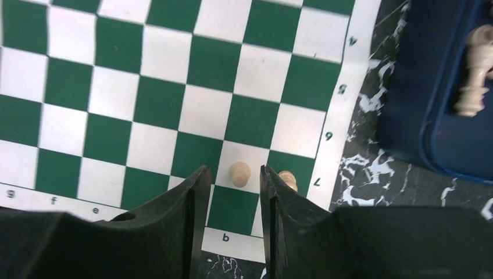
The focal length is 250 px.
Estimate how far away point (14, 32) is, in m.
0.193
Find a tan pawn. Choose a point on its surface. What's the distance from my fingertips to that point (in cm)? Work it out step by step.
Where the fingertips would meet: pixel (233, 172), depth ≈ 14.9 cm
Tan pawn: pixel (240, 171), depth ≈ 19.9 cm
Forward = object depth - fingertip depth = 19.9 - 14.9 = 5.0 cm
Right of the fingertips ≈ 0.3 cm
Down from the fingertips ≈ 0.6 cm
Total distance = sqrt(forward^2 + right^2 + down^2) = sqrt(5.0^2 + 0.3^2 + 0.6^2) = 5.0 cm
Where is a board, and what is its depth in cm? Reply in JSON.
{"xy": [154, 88], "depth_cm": 19.5}
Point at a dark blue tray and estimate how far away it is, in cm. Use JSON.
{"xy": [442, 140], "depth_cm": 19.3}
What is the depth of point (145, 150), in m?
0.201
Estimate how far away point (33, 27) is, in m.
0.192
